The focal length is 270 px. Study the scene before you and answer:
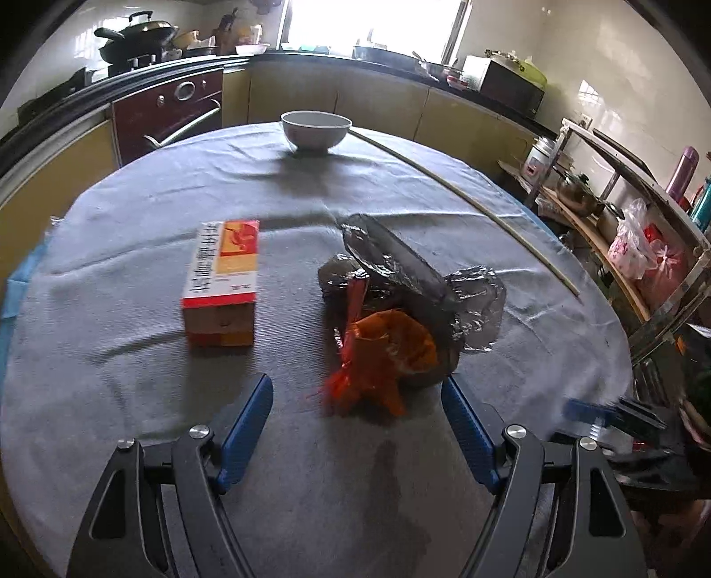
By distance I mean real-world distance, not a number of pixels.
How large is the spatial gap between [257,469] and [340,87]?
1385 mm

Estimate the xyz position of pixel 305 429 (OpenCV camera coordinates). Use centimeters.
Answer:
(-2.9, 7.4, 15.0)

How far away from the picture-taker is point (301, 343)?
0.609 ft

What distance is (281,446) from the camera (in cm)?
14.0

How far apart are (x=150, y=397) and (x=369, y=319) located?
0.150 metres

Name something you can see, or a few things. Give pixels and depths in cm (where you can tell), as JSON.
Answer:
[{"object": "white bowl", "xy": [316, 129], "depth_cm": 33.9}, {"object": "shelf rack", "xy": [593, 231]}, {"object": "round grey-clothed table", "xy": [133, 400], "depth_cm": 12.8}, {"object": "long thin stick", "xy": [466, 196], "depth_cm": 39.6}]

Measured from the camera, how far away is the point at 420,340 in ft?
0.439

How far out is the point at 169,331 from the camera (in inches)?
6.53

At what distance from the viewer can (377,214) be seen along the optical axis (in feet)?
0.990

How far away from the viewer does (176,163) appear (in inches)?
12.51

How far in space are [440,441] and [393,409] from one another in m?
0.041

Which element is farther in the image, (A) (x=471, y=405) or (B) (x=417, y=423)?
(B) (x=417, y=423)

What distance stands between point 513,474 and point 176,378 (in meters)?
0.186

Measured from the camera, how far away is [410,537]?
0.117m

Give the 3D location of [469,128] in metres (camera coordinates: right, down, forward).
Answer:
(0.604, -0.934, 1.126)

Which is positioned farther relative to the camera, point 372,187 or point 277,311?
point 372,187

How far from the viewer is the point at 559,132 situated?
1.018 meters
